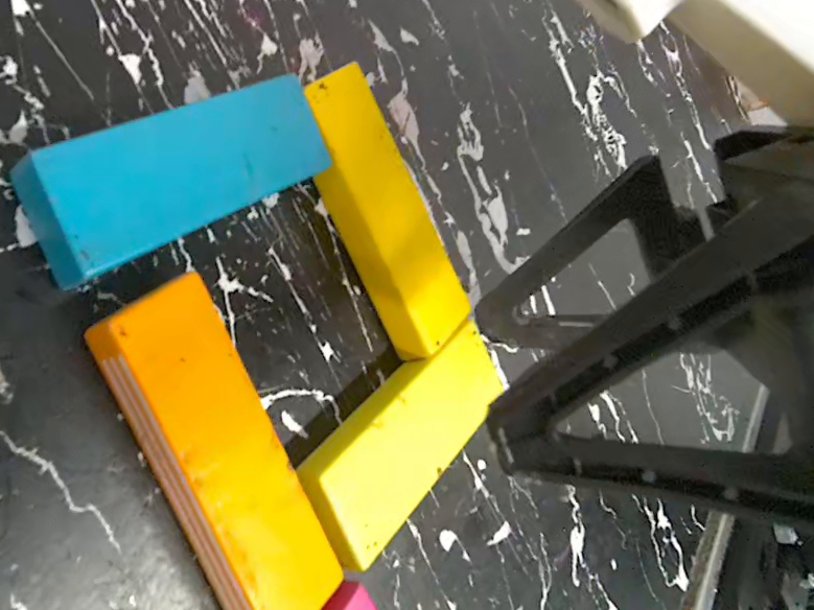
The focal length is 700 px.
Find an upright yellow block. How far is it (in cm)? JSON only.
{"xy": [392, 225], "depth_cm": 22.2}
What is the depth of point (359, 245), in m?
0.220
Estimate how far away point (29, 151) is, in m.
0.154
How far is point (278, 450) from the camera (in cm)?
18.0
